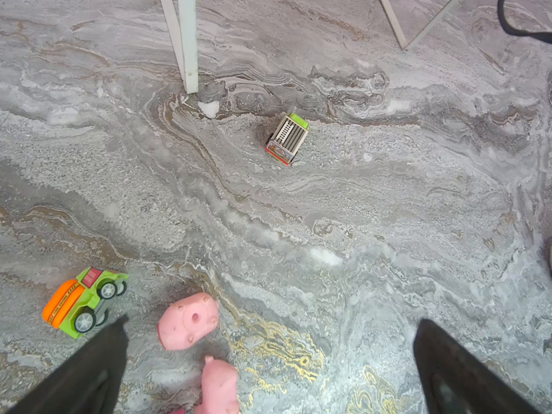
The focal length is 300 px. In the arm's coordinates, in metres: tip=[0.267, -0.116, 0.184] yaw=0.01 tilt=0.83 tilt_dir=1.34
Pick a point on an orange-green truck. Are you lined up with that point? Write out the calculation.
Orange-green truck: pixel (81, 300)
Where the gripper would land if lowered straight down: (221, 298)
Gap right in the picture ≈ -0.100 m
Gap up in the picture ≈ 0.003 m
Picture right, in the arm's axes = (cos(yaw), sin(yaw)) = (cos(0.01), sin(0.01)) = (1.000, 0.010)
Picture up, in the arm's axes = (-sin(yaw), cos(yaw)) = (-0.010, 1.000)
Move = gap right × picture right + gap up × picture up = -0.100 × (1.000, 0.010) + 0.003 × (-0.010, 1.000) = (-0.100, 0.002) m
Target = tip + move = (0.267, -0.116) + (-0.100, 0.002) = (0.167, -0.114) m
Length of the move = √((-0.100)² + 0.002²) = 0.100 m
Lined up (within 0.02 m)? 0.100 ≥ 0.02, so no
